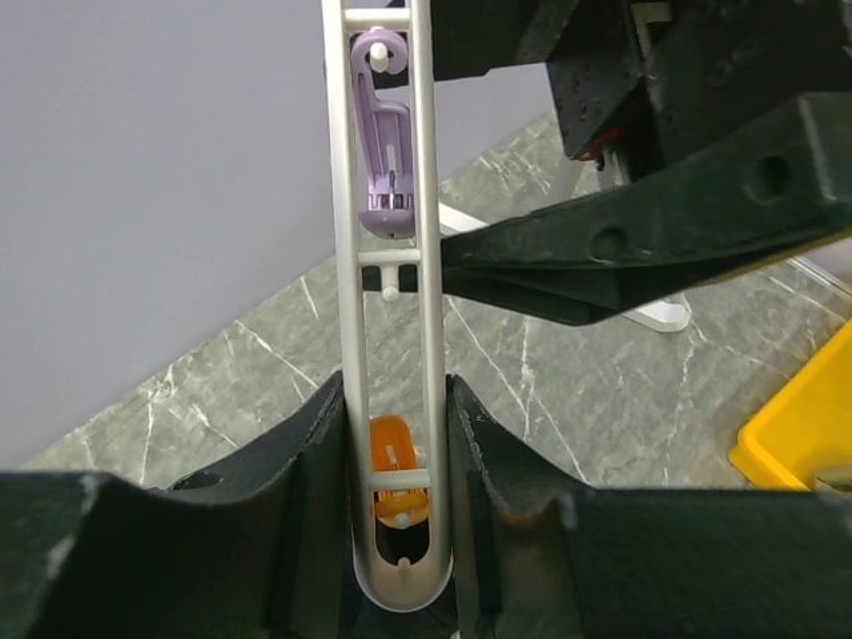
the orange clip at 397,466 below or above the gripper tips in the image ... Below.
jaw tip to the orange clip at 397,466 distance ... 26 millimeters.
